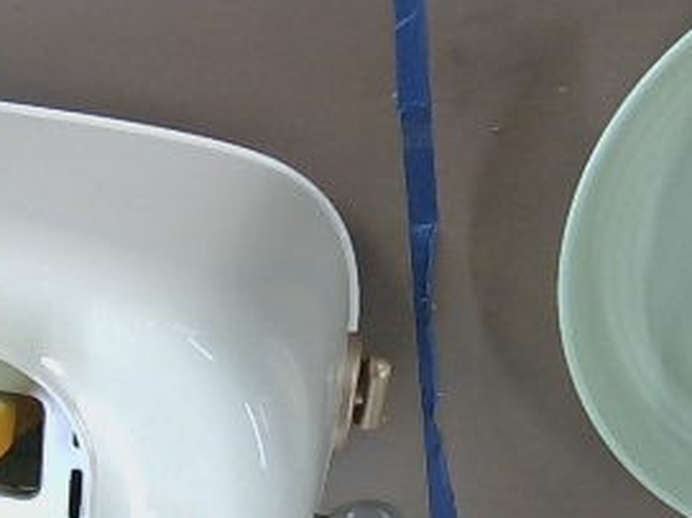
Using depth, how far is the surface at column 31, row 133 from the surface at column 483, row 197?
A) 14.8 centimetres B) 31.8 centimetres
A
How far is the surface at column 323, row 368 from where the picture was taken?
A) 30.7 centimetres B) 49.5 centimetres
A
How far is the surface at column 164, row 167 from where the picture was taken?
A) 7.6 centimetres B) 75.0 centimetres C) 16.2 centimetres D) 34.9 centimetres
D
